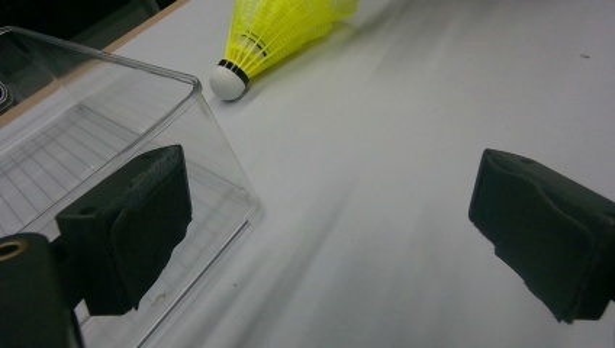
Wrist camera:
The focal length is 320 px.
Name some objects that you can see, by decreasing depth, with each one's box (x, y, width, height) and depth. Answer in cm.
- clear plastic container: [0, 28, 260, 320], 29.3 cm
- yellow shuttlecock: [210, 0, 148, 100], 23.8 cm

